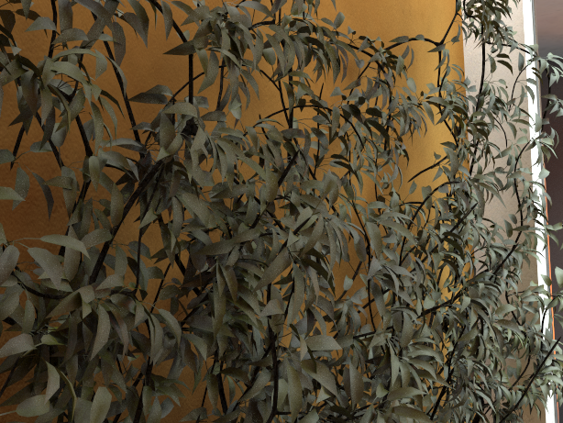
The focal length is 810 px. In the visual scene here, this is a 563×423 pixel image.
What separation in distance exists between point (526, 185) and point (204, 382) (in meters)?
1.37

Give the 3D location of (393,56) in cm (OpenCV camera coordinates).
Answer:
(33, -46, 238)

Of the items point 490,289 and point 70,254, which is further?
point 490,289

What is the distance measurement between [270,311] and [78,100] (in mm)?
418

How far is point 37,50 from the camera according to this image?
1505 mm

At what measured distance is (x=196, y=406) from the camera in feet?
5.91

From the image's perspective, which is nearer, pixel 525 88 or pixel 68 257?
pixel 68 257

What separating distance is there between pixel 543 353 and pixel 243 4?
1.82 meters

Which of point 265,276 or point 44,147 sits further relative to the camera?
point 44,147

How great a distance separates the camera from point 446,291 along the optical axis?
2.95 metres

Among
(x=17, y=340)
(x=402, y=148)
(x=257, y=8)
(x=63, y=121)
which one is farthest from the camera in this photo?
(x=402, y=148)

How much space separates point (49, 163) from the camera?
1.51 metres

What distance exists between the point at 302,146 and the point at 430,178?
3.23ft

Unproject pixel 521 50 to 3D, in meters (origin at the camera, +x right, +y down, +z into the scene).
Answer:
(0.85, -0.57, 2.85)

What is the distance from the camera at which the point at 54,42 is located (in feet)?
3.96

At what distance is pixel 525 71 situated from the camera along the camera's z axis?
121 inches

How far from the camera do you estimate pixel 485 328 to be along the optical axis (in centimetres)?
262

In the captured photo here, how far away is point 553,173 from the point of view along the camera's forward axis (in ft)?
20.2

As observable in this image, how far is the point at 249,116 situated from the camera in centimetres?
203

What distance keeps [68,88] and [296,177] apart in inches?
24.4

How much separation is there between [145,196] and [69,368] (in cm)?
33

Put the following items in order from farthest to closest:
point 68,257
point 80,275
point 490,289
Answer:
point 490,289 → point 80,275 → point 68,257

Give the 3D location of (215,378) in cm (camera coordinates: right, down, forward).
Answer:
(-12, 30, 144)
